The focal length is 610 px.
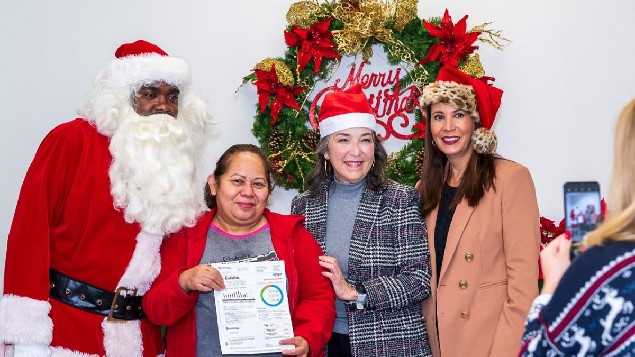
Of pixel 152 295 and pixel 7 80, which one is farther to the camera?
pixel 7 80

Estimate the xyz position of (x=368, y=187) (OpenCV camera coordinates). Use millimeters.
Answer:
(248, 44, 2977)

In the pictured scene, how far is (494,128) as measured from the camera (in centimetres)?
432

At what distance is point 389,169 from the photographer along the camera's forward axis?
4.03m

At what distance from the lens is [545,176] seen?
4289 millimetres

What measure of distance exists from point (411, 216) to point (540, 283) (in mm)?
1626

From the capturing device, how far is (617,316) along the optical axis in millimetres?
1414

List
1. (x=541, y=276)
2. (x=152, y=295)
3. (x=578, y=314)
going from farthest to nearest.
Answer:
(x=541, y=276) > (x=152, y=295) > (x=578, y=314)

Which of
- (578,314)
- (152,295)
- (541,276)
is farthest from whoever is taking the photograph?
(541,276)

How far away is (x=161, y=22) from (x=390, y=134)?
6.00 ft

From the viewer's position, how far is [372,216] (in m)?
2.86

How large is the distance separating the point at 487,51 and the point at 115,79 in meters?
2.59

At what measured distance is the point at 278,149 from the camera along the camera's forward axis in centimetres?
409

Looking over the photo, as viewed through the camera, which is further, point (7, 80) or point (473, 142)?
point (7, 80)

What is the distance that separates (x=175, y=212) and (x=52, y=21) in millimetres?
2332

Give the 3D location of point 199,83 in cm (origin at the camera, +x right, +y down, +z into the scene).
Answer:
(-86, -69, 438)

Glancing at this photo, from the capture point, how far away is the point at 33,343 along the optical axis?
7.91 feet

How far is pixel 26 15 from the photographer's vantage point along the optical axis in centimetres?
427

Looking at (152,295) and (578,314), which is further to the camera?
(152,295)

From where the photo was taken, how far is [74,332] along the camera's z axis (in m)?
2.53

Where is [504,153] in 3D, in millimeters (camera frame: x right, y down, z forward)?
(1327, -176, 4301)

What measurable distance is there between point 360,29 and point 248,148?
1598 mm

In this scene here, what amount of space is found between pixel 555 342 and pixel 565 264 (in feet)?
0.83
